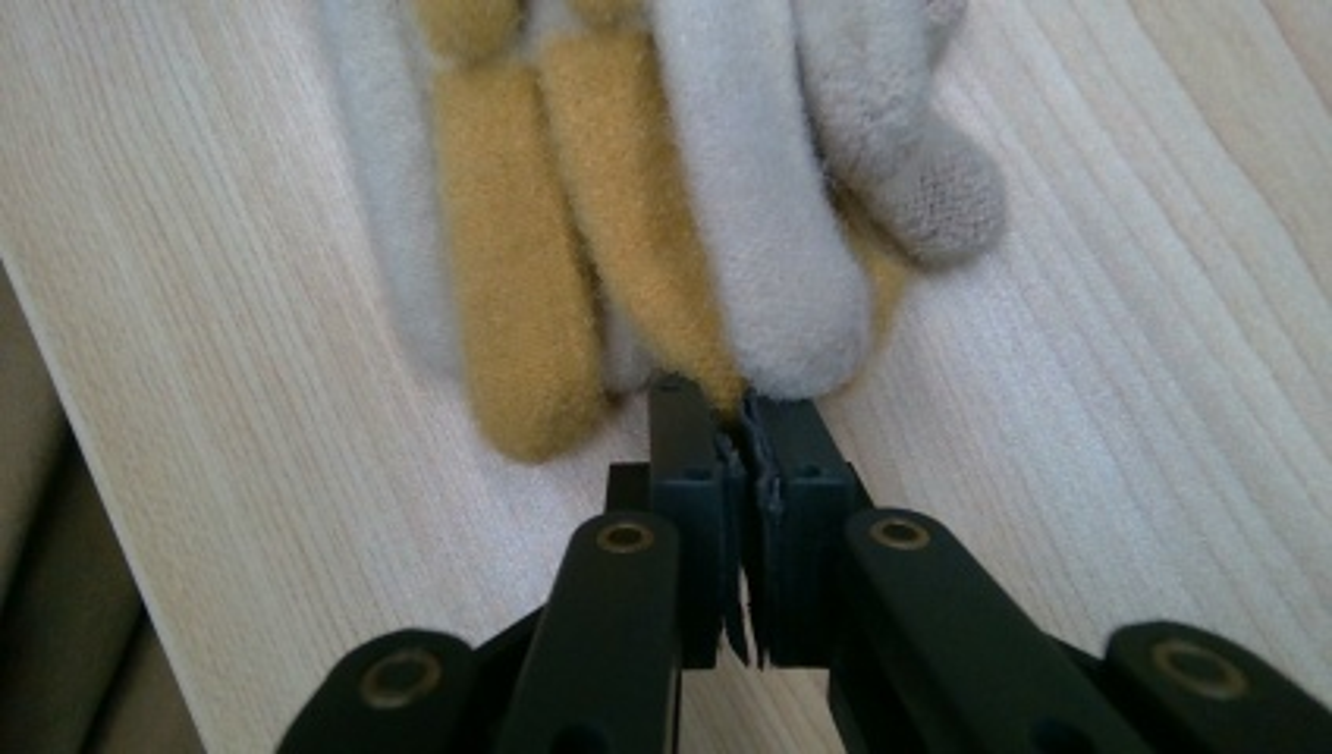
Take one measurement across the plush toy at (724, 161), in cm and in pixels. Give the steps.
Actual size ≈ 10.1 cm
Endpoints: (376, 243), (926, 115)
Size in pixels = sqrt((926 - 376)^2 + (243 - 115)^2) = 565 px
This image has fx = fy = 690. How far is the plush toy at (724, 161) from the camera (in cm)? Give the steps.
Distance = focal length * actual size / size in pixels = 690 * 10.1 / 565 = 12.3 cm
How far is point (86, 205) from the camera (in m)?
0.134
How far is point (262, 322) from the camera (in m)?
0.130
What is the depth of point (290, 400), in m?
0.129
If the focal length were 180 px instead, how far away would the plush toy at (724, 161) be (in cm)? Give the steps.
Distance = focal length * actual size / size in pixels = 180 * 10.1 / 565 = 3.2 cm
